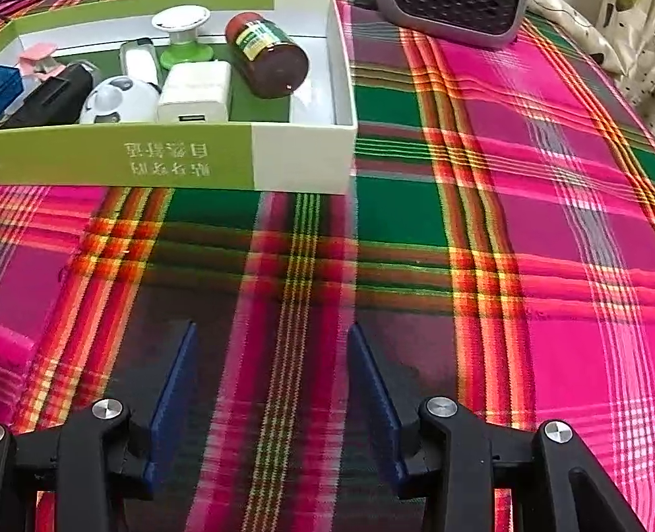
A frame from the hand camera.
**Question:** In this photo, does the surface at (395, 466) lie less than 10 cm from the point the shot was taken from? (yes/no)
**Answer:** Yes

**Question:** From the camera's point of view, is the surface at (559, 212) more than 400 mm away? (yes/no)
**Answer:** No

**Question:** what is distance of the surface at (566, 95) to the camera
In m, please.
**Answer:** 0.251 m

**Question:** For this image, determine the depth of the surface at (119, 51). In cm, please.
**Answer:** 22.0 cm

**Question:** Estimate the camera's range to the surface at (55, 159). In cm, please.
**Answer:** 13.8 cm

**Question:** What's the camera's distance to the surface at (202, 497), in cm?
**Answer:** 10.0 cm

